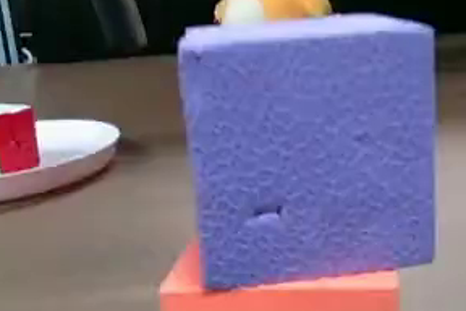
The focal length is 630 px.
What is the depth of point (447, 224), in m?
0.348
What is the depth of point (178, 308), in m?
0.159
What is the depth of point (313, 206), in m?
0.152
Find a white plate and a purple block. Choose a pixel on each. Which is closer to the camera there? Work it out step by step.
White plate: at (83, 157), depth ≈ 46.1 cm
Purple block: at (313, 112), depth ≈ 14.5 cm
Compare the depths: 14.5 < 46.1
Closer: purple block
